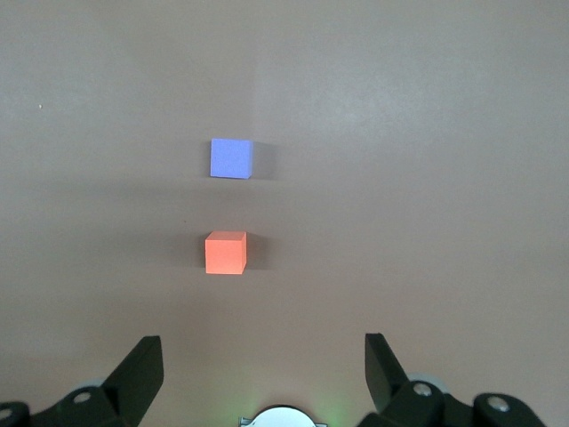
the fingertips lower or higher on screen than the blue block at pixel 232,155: Lower
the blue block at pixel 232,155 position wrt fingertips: Left by 0.071 m, up by 0.109 m and forward by 0.397 m
